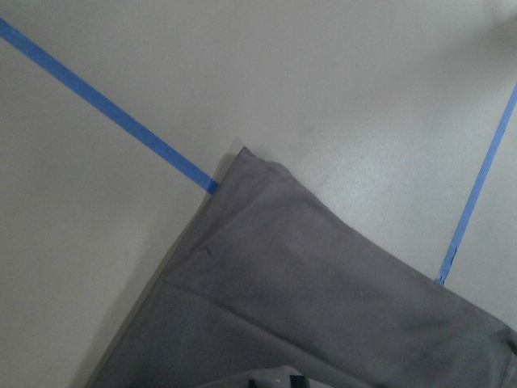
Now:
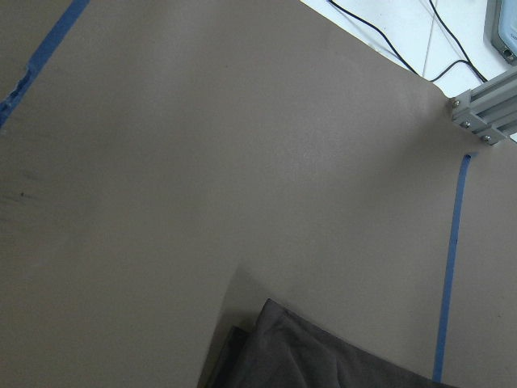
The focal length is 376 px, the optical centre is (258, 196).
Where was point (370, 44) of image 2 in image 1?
out of view
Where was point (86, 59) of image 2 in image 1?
out of view
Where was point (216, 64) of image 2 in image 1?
out of view
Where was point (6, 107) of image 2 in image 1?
out of view
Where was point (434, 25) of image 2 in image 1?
out of view
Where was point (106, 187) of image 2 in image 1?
out of view
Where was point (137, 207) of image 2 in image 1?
out of view
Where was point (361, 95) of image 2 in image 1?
out of view
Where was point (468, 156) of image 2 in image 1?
out of view
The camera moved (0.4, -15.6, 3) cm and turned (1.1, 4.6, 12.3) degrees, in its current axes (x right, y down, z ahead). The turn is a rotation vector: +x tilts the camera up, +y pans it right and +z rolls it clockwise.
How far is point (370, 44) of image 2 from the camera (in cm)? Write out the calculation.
In image 1: out of view, so can't triangulate
Estimated depth ≈ 56.0 cm
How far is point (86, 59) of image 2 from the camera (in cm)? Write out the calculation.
In image 1: out of view, so can't triangulate
Estimated depth ≈ 28.0 cm
